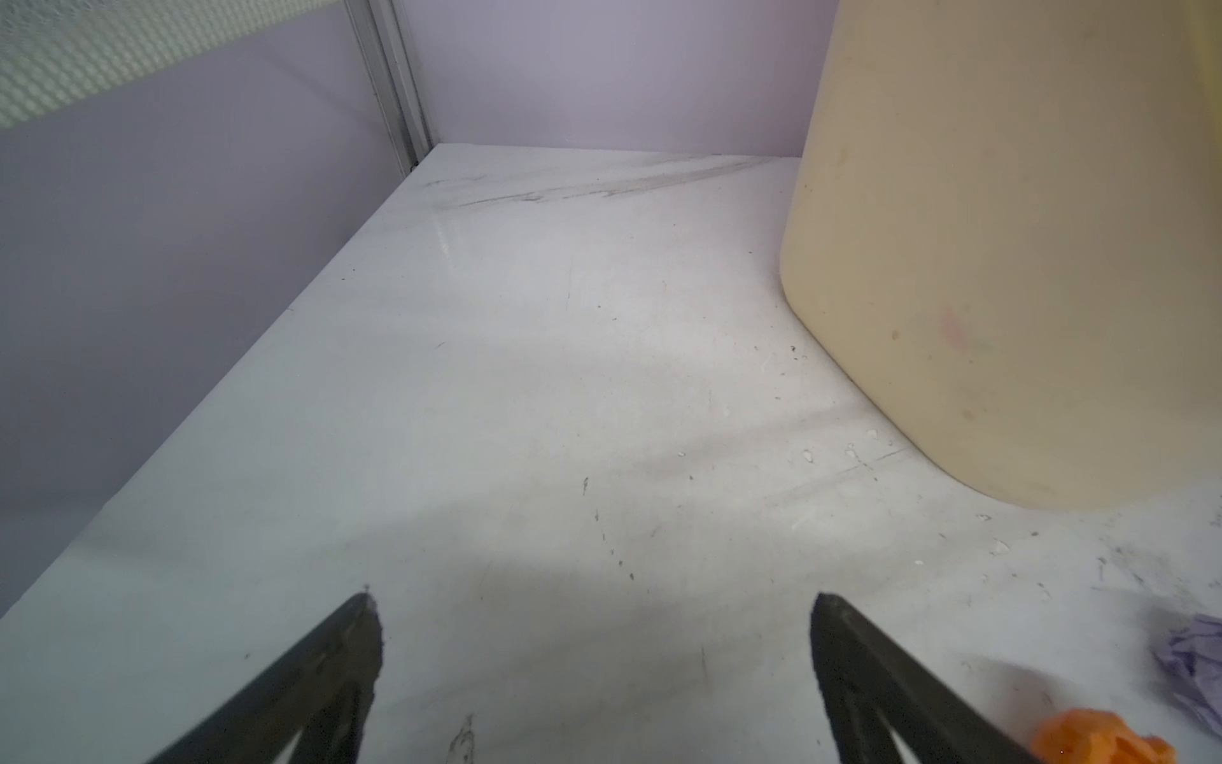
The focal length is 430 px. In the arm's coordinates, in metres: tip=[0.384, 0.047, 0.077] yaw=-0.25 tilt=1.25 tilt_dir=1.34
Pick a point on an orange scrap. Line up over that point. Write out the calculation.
Orange scrap: at (1098, 737)
Where the gripper would land: (606, 690)
Error right in the image: about 0.124 m
Error up in the image: about -0.016 m
Image right, in the arm's axes = (cos(yaw), sin(yaw)) = (cos(-0.25), sin(-0.25)) = (0.969, -0.247)
Image up, in the arm's axes = (-sin(yaw), cos(yaw)) = (0.247, 0.969)
Move = error right * image right + error up * image up = 0.124 * (0.969, -0.247) + (-0.016) * (0.247, 0.969) = (0.116, -0.046) m
Goal = tip + move = (0.384, 0.047) + (0.116, -0.046) = (0.500, 0.001) m
Length of the move = sqrt(0.116^2 + (-0.046)^2) = 0.125 m
Lined up already (within 0.02 m)? 0.125 >= 0.02, so no
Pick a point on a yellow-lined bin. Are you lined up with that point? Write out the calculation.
Yellow-lined bin: at (991, 265)
Where the gripper would land: (606, 690)
Error right in the image: about 0.119 m
Error up in the image: about 0.079 m
Image right, in the arm's axes = (cos(yaw), sin(yaw)) = (cos(-0.25), sin(-0.25)) = (0.969, -0.247)
Image up, in the arm's axes = (-sin(yaw), cos(yaw)) = (0.247, 0.969)
Move = error right * image right + error up * image up = 0.119 * (0.969, -0.247) + 0.079 * (0.247, 0.969) = (0.135, 0.047) m
Goal = tip + move = (0.384, 0.047) + (0.135, 0.047) = (0.519, 0.094) m
Length of the move = sqrt(0.135^2 + 0.047^2) = 0.143 m
Lined up (within 0.02 m)? 0.143 >= 0.02, so no
